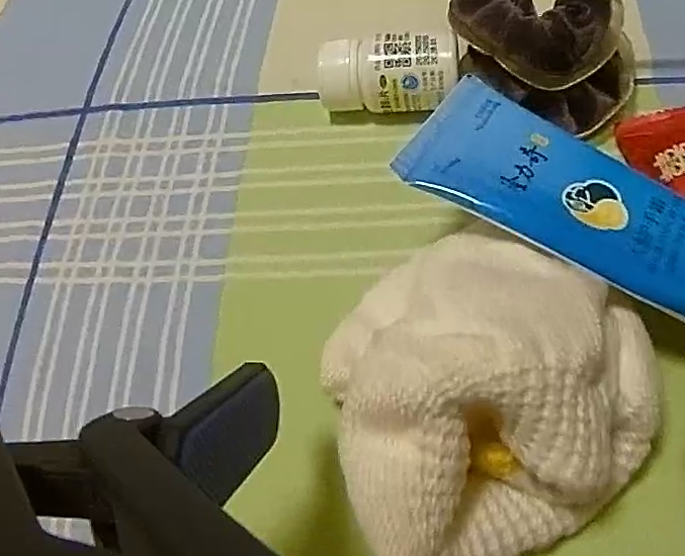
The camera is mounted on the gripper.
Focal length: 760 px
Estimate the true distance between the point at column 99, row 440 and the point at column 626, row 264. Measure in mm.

130 mm

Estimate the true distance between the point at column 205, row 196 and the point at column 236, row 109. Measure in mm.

39 mm

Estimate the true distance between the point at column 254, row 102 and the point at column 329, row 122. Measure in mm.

31 mm

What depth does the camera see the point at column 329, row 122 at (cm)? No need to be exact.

26 cm

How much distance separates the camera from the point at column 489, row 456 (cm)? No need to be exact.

16 cm

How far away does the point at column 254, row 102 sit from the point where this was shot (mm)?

271 mm

